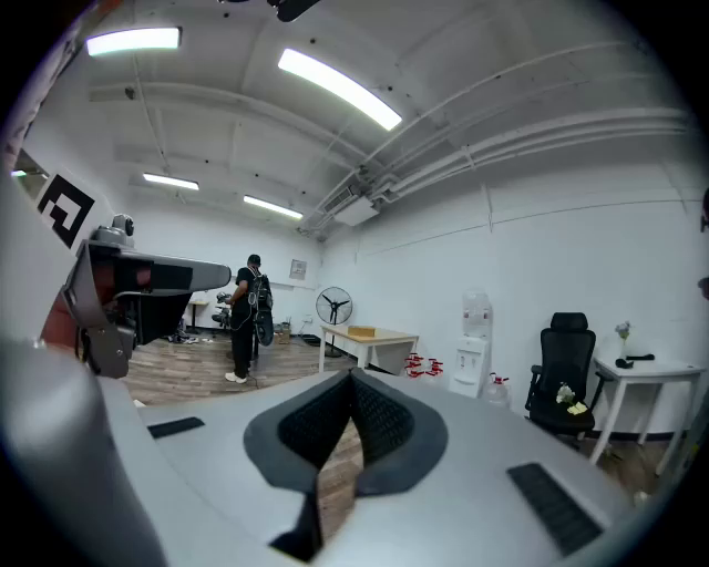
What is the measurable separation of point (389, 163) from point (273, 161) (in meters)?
1.972

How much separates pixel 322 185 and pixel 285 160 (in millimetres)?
859

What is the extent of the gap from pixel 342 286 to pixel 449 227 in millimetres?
2451

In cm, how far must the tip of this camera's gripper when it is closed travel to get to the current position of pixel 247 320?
201.5

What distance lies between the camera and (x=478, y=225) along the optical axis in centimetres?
165.9

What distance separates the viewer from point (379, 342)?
169.0cm

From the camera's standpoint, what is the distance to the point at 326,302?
11.015 ft

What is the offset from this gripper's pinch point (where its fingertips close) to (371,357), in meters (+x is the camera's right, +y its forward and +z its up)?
(0.281, 2.616, -1.119)

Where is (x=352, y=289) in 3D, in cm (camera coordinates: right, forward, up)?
(-5.5, 342.6, -2.9)

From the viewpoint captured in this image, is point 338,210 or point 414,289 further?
point 338,210

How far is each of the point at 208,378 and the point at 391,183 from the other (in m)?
3.420

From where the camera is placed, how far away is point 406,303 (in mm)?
2355

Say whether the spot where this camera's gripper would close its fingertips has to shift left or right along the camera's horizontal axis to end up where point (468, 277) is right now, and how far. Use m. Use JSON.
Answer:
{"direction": "right", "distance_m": 1.289}

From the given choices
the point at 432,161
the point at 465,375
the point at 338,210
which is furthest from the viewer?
the point at 338,210

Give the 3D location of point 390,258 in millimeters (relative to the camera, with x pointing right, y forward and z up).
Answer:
(584, 2738, 495)

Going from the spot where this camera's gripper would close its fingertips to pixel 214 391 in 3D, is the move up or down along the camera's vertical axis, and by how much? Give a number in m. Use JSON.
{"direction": "down", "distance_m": 0.978}

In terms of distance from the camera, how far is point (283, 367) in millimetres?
2264

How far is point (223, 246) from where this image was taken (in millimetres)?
3261

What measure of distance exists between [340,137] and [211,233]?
3462mm

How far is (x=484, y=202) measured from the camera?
5.228 ft

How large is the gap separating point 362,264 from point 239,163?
9.988 feet

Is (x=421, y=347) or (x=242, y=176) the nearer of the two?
(x=421, y=347)

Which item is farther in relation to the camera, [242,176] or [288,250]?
[288,250]

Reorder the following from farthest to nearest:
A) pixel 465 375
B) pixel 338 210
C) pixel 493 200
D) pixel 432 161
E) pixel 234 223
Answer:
1. pixel 234 223
2. pixel 338 210
3. pixel 432 161
4. pixel 493 200
5. pixel 465 375

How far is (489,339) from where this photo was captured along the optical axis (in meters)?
1.384

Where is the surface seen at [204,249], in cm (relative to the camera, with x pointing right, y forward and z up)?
(-343.2, 300.0, 87.7)

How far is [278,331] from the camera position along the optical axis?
390.0 cm
